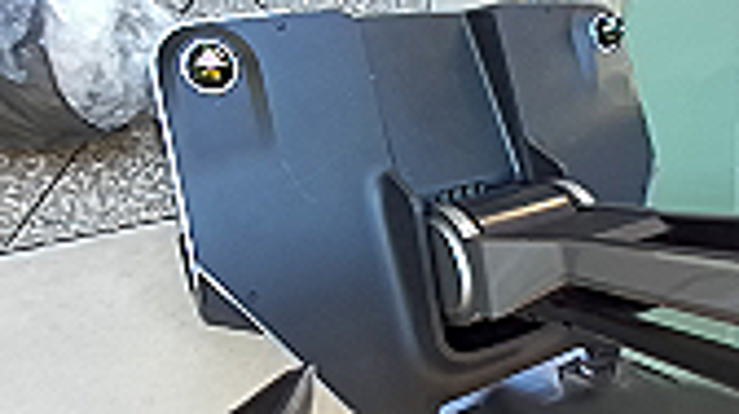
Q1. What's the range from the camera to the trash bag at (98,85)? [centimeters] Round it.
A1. 50 cm

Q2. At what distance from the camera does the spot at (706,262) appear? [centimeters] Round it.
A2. 20 cm

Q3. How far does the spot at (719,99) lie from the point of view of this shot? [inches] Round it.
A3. 32 in

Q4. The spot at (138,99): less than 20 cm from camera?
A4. no

